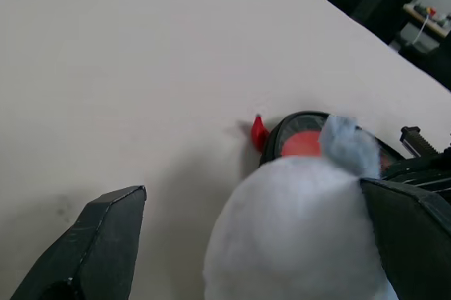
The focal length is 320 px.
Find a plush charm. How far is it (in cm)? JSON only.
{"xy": [293, 258], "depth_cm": 9.4}
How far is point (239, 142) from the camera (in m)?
0.210
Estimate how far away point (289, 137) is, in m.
0.204
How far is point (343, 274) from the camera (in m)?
0.091
